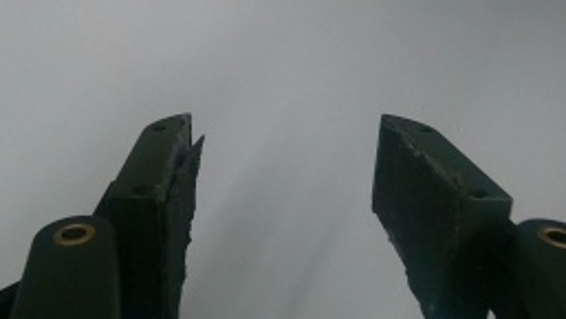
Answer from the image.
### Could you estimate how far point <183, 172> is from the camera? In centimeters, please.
9.0 cm

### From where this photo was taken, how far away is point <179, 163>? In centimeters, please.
9.2 cm

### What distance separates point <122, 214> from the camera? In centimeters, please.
7.4 cm

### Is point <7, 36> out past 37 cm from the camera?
no

